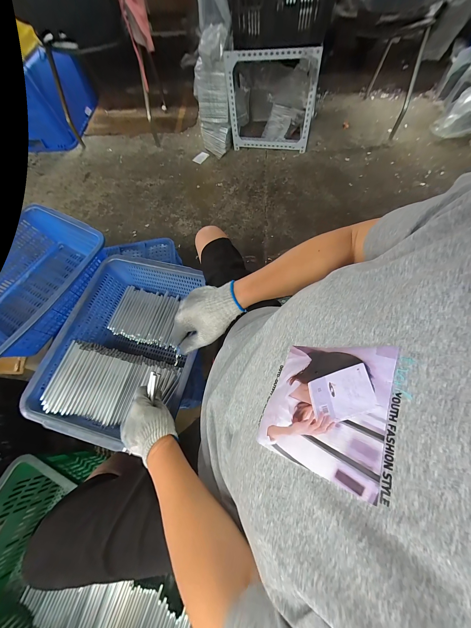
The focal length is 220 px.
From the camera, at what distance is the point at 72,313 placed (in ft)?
1.847

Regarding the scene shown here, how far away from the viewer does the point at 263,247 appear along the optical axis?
3.588 feet

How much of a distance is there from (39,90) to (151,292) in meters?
1.585

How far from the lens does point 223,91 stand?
1.089 m

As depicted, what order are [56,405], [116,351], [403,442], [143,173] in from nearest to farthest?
[403,442] → [56,405] → [116,351] → [143,173]

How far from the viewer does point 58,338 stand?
546mm

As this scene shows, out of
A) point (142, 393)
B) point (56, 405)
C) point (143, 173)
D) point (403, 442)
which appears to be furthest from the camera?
point (143, 173)

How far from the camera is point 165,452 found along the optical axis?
0.343m

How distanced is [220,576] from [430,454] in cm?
24.2

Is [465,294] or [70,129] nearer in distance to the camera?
[465,294]

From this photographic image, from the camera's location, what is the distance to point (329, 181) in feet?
4.117

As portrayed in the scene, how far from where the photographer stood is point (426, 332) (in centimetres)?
14.2

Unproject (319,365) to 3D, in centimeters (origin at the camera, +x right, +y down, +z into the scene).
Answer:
(6.9, 4.2, 18.0)

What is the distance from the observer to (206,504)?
287 millimetres

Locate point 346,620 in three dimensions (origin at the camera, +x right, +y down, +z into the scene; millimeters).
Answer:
(52, 145, 104)

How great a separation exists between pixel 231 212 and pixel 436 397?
1245 mm

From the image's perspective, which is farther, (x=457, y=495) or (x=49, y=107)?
(x=49, y=107)

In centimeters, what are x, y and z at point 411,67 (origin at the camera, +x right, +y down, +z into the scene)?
(138.4, -194.1, 173.3)

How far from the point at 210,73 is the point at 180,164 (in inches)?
17.41

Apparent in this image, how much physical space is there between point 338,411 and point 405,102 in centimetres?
241.7

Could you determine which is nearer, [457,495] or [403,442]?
[457,495]

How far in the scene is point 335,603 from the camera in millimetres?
110

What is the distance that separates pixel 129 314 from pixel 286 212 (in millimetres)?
939
